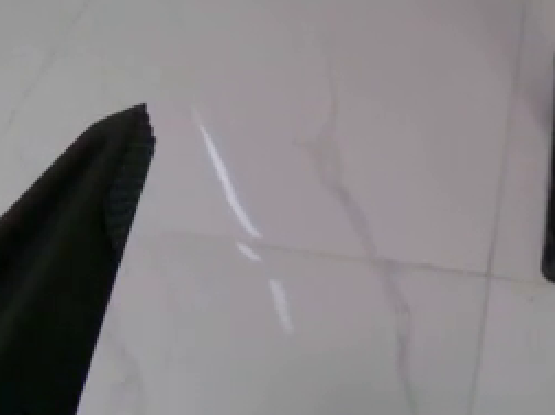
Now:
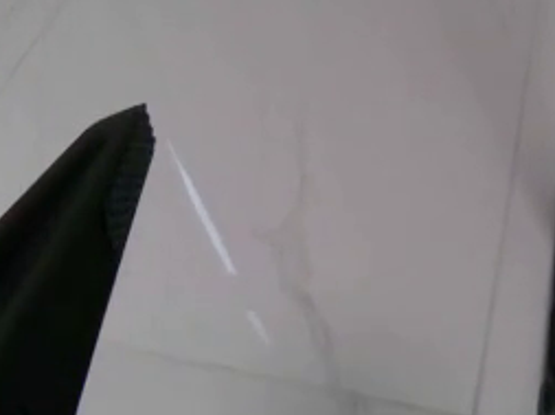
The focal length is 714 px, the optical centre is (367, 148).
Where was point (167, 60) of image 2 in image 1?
[209, 10]
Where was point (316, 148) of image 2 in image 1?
[345, 74]
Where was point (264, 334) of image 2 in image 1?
[309, 220]
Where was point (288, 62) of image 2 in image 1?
[315, 7]
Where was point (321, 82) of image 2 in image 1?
[345, 22]
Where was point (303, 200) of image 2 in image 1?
[336, 116]
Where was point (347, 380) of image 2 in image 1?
[381, 251]
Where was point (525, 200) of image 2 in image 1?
[525, 109]
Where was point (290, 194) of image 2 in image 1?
[324, 112]
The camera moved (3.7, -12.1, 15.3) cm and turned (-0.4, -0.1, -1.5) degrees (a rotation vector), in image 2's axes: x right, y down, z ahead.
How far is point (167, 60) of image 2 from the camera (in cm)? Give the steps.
Match in image 1: (209, 10)
Lens distortion: small
Without the rotation = (209, 10) rotated by (0.4, 0.1, 1.5) degrees = (214, 1)
Parallax in y = 1 - 60 = -59 px
Pixels from centre = 1 - 148 = -147 px
Depth = (focal length · move down - pixels from centre · move ahead) / parallax = (714 · (-12.1) - (-147) · 15.3) / (-59) = (-8639.4 - (-2249.1)) / (-59) = -6390.3 / (-59) = 108.3 cm
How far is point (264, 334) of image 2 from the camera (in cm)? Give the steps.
Match in image 1: (309, 220)
Lens distortion: small
Without the rotation = (309, 220) rotated by (0.4, 0.1, 1.5) degrees = (308, 213)
Parallax in y = 213 - 334 = -121 px
Pixels from centre = 213 - 148 = 65 px
Depth = (focal length · move down - pixels from centre · move ahead) / parallax = (714 · (-12.1) - 65 · 15.3) / (-121) = (-8639.4 - 994.5) / (-121) = -9633.9 / (-121) = 79.6 cm
